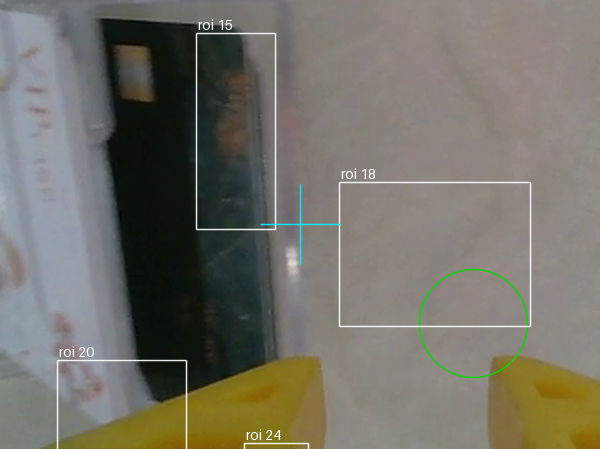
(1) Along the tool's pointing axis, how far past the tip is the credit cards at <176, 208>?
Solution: Roughly 42 millimetres
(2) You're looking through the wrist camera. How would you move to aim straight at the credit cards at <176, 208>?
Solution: Left by 44 millimetres and up by 4 millimetres
